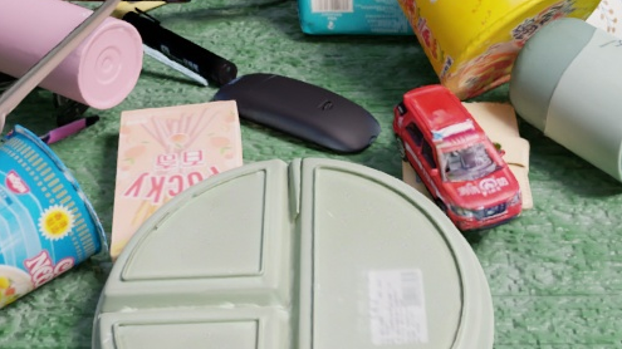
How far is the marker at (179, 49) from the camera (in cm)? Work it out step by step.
Opposite edges: (122, 15), (235, 79)
Real size parallel to the image plane ≈ 10.5 cm
Size in the image = √((235 − 122)² + (79 − 15)²) = 130 px
Focal length ≈ 1150 px
Depth = focal length × real size / size in the image = 1150 × 10.5 / 130 = 92.9 cm
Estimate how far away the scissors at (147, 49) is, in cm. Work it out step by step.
Opposite edges: (103, 8), (204, 86)
Real size parallel to the image plane ≈ 10.0 cm
Size in the image = √((204 − 103)² + (86 − 8)²) = 128 px
Depth = focal length × real size / size in the image = 1150 × 10.0 / 128 = 89.8 cm
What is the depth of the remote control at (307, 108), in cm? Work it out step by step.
Opposite edges: (227, 84), (376, 139)
Real size parallel to the image plane ≈ 11.6 cm
Size in the image = √((376 − 227)² + (139 − 84)²) = 159 px
Depth = focal length × real size / size in the image = 1150 × 11.6 / 159 = 83.9 cm
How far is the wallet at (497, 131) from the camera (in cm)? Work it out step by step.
Opposite edges: (402, 162), (530, 161)
Real size parallel to the image plane ≈ 8.6 cm
Size in the image = √((530 − 402)² + (162 − 161)²) = 128 px
Depth = focal length × real size / size in the image = 1150 × 8.6 / 128 = 77.3 cm
